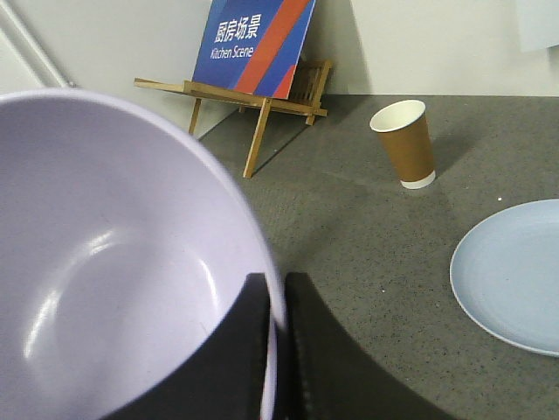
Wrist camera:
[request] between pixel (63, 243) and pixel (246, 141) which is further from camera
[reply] pixel (246, 141)
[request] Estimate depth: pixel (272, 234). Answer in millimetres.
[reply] 797mm
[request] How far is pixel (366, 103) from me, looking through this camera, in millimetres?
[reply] 1101mm
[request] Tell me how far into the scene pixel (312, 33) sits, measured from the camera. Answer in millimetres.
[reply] 1134mm
